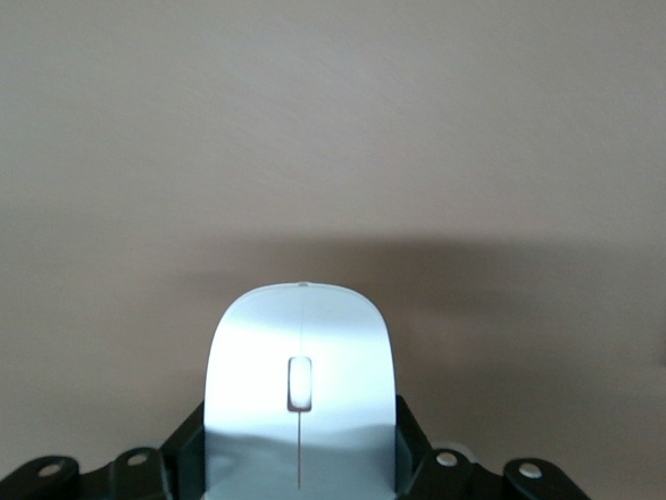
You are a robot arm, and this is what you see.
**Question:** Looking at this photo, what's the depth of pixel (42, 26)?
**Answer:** Somewhere near 181 mm.

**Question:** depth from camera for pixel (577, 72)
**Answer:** Maybe 171 mm.

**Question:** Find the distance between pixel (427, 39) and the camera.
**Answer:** Depth: 172 mm.

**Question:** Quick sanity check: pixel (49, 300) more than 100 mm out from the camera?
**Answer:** Yes

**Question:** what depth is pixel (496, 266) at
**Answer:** Pixel (496, 266) sits about 185 mm away.

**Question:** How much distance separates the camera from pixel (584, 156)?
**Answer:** The depth is 176 mm.

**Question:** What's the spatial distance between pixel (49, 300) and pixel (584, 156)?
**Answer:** 242 mm or so.

